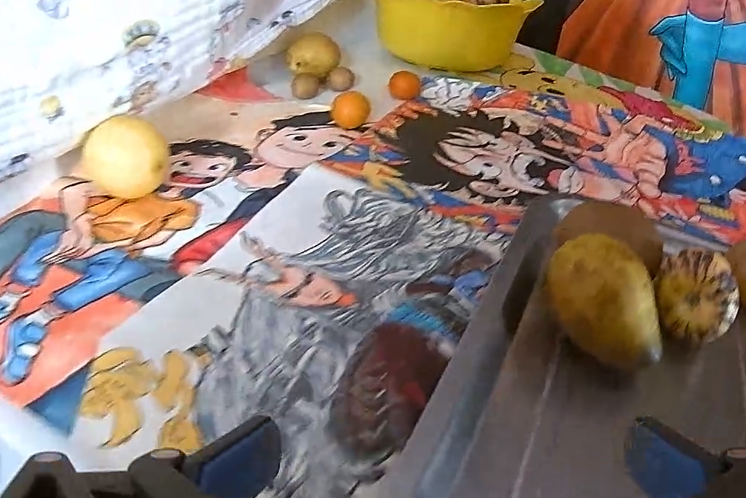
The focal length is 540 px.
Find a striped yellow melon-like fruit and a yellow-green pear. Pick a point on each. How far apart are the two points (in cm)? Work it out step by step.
Striped yellow melon-like fruit: pixel (698, 295), depth ≈ 26.5 cm
Yellow-green pear: pixel (602, 302), depth ≈ 24.3 cm
Difference in the image plane ≈ 6.1 cm
Depth difference = 26.5 − 24.3 = 2.2 cm
Distance = √(difference in the image plane² + depth difference²) = √(6.1² + 2.2²) = 6.5 cm
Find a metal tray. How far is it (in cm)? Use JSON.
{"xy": [594, 441], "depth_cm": 22.3}
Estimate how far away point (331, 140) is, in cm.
41.5
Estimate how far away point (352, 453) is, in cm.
18.5
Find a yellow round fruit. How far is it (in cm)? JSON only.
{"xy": [126, 154], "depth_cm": 27.8}
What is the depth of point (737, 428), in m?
0.24
